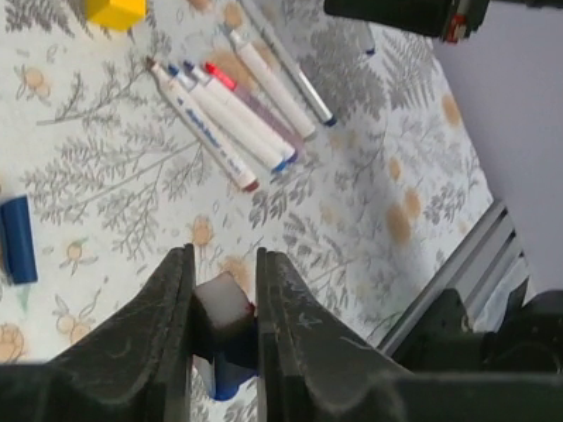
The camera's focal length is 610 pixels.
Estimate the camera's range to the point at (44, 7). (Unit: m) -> 0.323 metres
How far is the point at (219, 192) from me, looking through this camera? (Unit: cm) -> 39.7 centimetres
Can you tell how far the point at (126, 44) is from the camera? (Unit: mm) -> 363 millimetres
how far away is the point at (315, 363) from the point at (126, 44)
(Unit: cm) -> 32.4 centimetres
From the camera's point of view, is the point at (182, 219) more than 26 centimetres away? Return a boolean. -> True
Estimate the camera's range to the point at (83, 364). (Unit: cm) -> 7.7 centimetres
